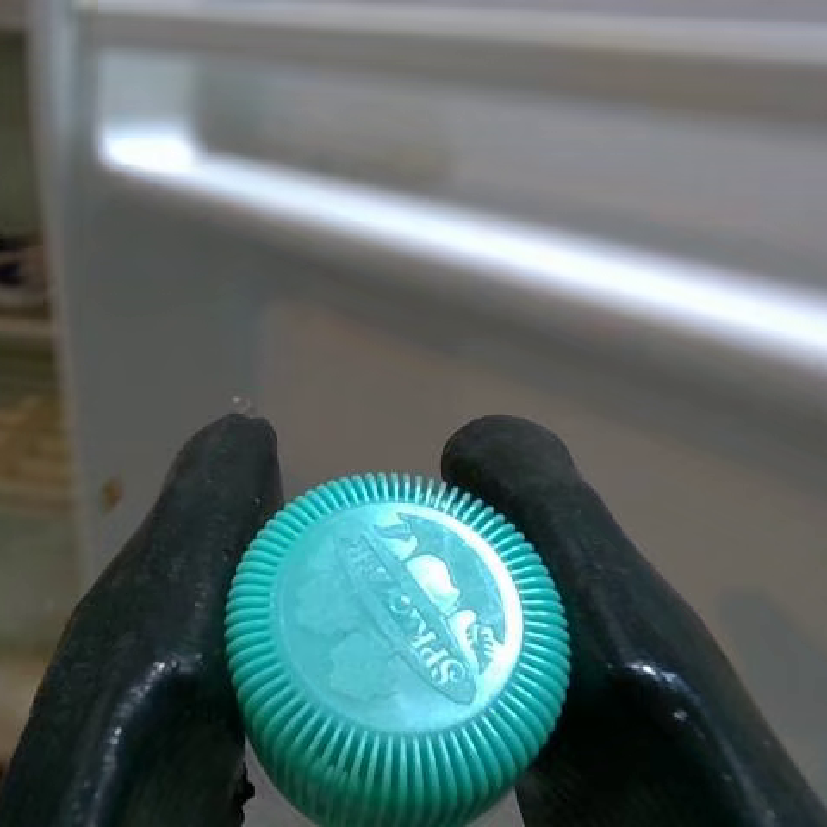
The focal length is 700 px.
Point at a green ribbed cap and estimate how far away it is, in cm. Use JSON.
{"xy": [397, 646], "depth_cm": 6.2}
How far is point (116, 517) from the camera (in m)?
0.32
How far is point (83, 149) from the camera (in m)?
0.23
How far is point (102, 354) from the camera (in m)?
0.28
